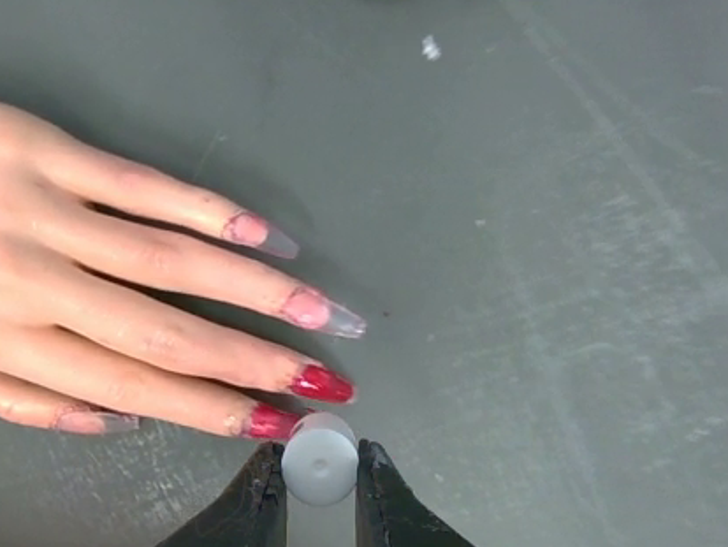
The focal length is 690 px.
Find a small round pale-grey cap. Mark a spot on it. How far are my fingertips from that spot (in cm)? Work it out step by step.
Where the fingertips would meet: at (321, 460), depth ≈ 14.9 cm
Small round pale-grey cap: at (320, 452), depth ≈ 12.9 cm
Ahead = object depth − fingertip depth = 12.9 − 14.9 = -2.0 cm
Right of the fingertips ≈ 0.0 cm
Down from the fingertips ≈ -0.4 cm
Total distance = √(ahead² + right² + down²) = √((-2.0)² + 0.0² + (-0.4)²) = 2.0 cm
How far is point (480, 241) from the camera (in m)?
0.206
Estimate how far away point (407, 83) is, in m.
0.199
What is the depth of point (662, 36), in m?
0.192
